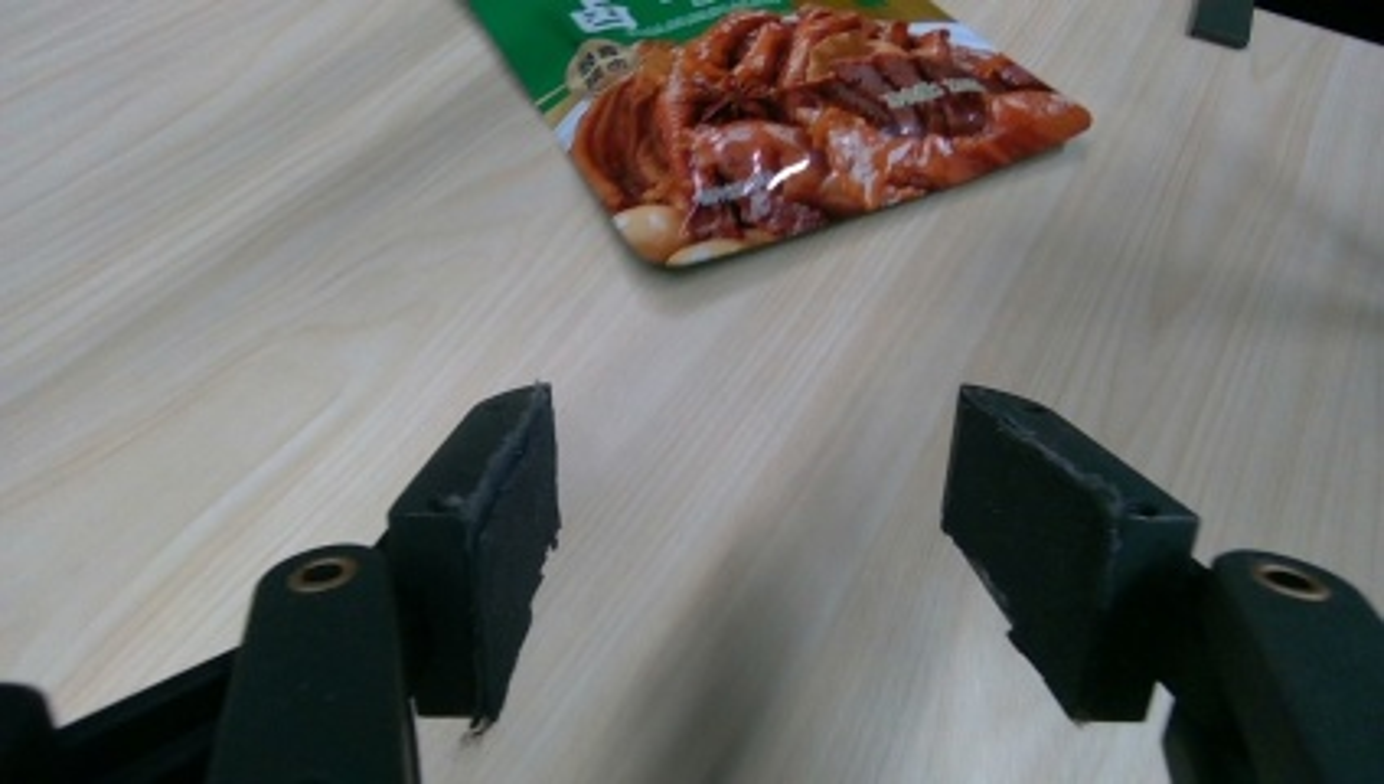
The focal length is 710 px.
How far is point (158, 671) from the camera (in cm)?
13.5
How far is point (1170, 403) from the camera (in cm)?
17.8
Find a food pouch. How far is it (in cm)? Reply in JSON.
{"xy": [755, 119], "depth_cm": 21.6}
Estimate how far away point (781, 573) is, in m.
0.151
